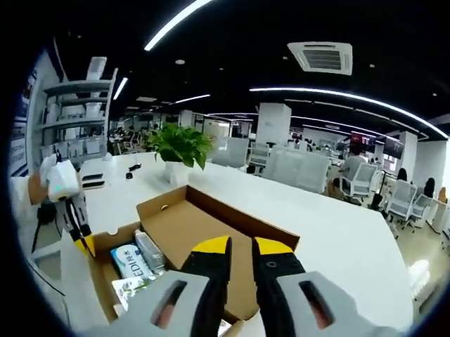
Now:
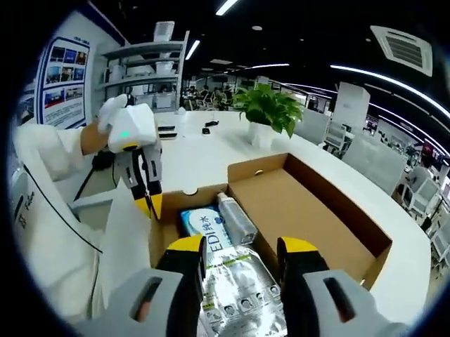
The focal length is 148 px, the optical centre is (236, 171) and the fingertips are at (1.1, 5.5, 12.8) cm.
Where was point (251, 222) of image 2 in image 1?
[159, 249]
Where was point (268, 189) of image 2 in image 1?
[172, 221]
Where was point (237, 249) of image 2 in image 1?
[153, 272]
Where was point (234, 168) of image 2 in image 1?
[142, 207]
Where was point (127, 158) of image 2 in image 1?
[62, 206]
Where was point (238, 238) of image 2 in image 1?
[152, 264]
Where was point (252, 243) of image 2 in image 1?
[164, 266]
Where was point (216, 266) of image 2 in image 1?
[135, 289]
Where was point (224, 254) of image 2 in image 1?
[144, 277]
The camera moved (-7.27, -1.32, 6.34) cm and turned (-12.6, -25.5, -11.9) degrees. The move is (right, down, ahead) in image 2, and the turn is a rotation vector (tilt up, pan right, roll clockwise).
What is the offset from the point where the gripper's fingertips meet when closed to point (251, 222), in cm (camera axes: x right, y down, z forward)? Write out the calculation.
Match in image 1: (159, 249)
Lens distortion: too large to triangulate
Depth ~ 21.4 cm
Right of the camera ~ 2.3 cm
Down from the camera ~ 7.7 cm
Offset = (right, down, depth) - fingertips = (2.3, 7.7, 21.4) - (1.1, 5.5, 12.8) = (1.2, 2.2, 8.6) cm
Would closing now pinch that exact spot? no
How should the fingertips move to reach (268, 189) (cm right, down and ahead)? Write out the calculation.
Match in image 1: (172, 221)
Lens distortion: too large to triangulate
Depth ~ 28.2 cm
Right of the camera ~ 6.2 cm
Down from the camera ~ 3.6 cm
Offset = (right, down, depth) - fingertips = (6.2, 3.6, 28.2) - (1.1, 5.5, 12.8) = (5.1, -1.9, 15.4) cm
Would closing now pinch that exact spot? no
